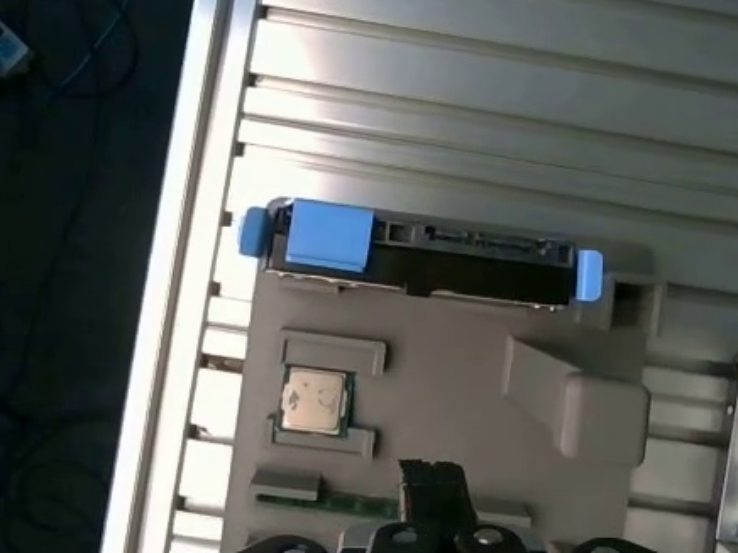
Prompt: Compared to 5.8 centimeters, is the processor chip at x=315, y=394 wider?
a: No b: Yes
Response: a: No

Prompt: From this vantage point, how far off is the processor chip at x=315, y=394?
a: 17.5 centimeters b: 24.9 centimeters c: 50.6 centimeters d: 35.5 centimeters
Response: d: 35.5 centimeters

